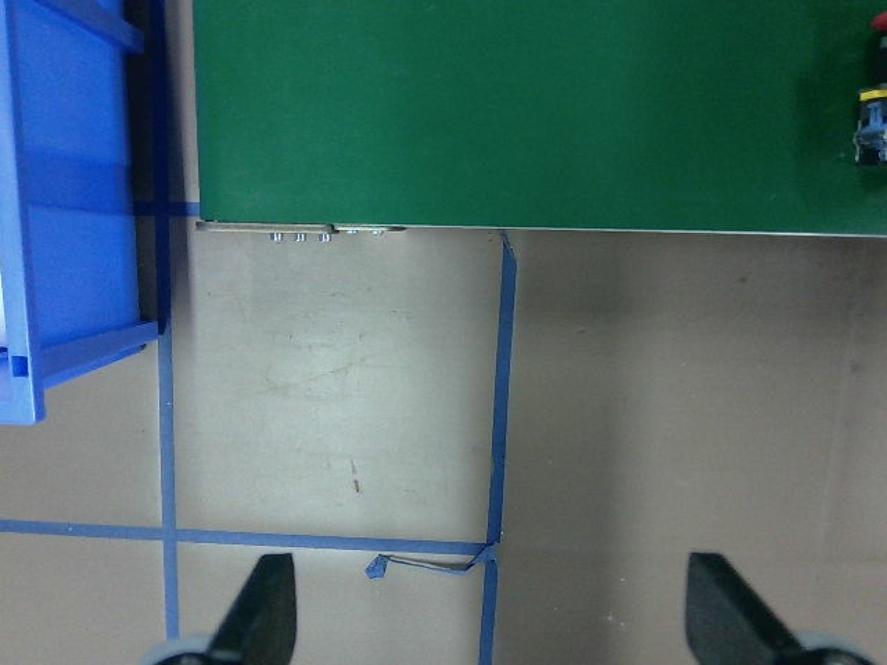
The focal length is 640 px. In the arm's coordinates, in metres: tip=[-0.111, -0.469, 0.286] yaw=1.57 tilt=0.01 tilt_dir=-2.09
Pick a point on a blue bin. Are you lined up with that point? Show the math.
Blue bin: pixel (69, 322)
Going straight down, the gripper lands at: (473, 372)
Gap right in the picture ~ -0.228 m
Gap up in the picture ~ 0.048 m
Picture right, in the arm's axes = (cos(yaw), sin(yaw)) = (cos(1.57), sin(1.57)) = (0.001, 1.000)
Picture up, in the arm's axes = (-sin(yaw), cos(yaw)) = (-1.000, 0.001)
Move = gap right * picture right + gap up * picture up = -0.228 * (0.001, 1.000) + 0.048 * (-1.000, 0.001) = (-0.048, -0.228) m
New position = tip + move = (-0.111, -0.469) + (-0.048, -0.228) = (-0.159, -0.697) m
Length of the move = sqrt((-0.048)**2 + (-0.228)**2) = 0.233 m
Lined up (within 0.02 m)? 0.233 >= 0.02, so no
